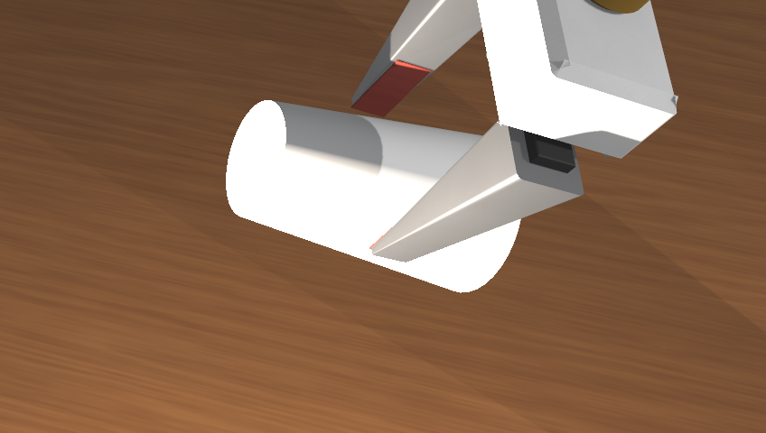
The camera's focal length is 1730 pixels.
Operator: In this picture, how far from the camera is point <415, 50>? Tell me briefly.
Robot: Looks like 73.5 cm.
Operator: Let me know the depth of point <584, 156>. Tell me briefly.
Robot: 136.2 cm or so.
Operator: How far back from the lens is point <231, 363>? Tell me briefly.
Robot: Looks like 119.5 cm.
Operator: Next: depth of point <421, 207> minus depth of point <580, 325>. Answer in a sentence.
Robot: I'd say -52.3 cm.
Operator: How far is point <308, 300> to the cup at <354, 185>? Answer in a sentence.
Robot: I get 53.2 cm.
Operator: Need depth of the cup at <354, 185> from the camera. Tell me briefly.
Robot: 71.7 cm.
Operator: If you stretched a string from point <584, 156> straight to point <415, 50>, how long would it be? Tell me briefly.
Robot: 64.4 cm
